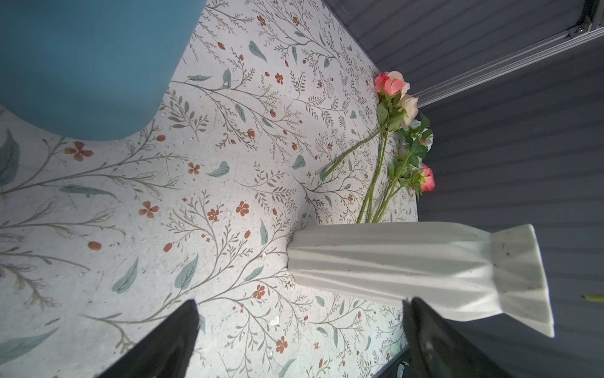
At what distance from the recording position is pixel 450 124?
0.75 meters

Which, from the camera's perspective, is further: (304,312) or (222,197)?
(304,312)

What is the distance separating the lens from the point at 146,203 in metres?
0.19

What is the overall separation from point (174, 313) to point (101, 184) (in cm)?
15.1

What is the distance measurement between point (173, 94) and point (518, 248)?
318mm

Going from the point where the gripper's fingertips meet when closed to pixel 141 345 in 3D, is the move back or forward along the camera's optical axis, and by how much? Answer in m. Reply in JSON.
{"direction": "back", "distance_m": 0.027}

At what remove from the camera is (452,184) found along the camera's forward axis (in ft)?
2.34

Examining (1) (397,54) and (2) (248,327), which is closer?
(2) (248,327)

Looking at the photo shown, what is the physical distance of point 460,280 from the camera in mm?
159

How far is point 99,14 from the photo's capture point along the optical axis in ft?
0.25

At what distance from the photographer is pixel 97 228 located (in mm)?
165

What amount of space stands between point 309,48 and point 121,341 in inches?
18.03

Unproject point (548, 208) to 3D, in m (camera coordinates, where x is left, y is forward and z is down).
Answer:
(-0.640, 0.550, 0.045)

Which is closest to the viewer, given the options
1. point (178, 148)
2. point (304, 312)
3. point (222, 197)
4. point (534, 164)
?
point (178, 148)

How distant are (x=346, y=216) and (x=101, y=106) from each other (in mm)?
363

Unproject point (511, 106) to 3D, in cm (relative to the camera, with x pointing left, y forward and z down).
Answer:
(-62.7, 63.4, -23.2)

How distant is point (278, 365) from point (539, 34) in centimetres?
94.6

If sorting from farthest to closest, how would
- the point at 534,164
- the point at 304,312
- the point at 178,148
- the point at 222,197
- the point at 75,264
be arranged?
the point at 534,164 > the point at 304,312 > the point at 222,197 > the point at 178,148 > the point at 75,264

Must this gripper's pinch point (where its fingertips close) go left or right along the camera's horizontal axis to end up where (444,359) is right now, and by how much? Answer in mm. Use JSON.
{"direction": "right", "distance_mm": 47}

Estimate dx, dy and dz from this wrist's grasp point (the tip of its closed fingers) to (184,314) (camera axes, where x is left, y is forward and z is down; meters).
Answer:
(0.045, -0.011, -0.005)

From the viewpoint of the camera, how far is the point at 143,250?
0.603ft

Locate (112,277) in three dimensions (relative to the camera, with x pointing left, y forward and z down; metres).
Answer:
(0.150, 0.167, 0.065)

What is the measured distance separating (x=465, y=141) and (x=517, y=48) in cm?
26.3

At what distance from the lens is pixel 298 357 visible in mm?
285

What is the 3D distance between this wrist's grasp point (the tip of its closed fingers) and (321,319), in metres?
0.27

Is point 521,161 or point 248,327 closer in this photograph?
point 248,327

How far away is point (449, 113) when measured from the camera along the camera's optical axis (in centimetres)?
75.3
